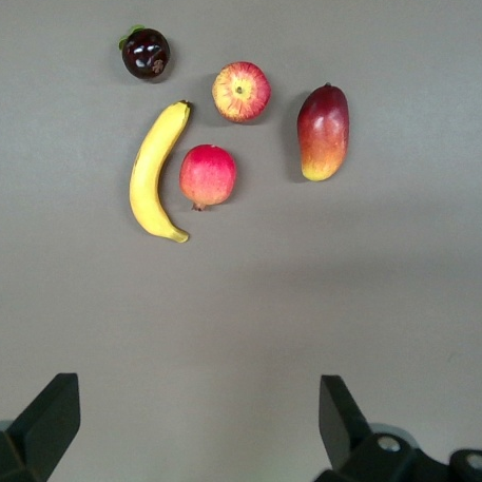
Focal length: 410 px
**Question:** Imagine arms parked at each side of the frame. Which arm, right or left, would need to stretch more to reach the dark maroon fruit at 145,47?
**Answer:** right

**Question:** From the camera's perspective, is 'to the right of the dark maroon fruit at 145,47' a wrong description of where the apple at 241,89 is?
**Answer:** no

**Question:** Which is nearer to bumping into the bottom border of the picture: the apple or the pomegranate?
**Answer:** the pomegranate

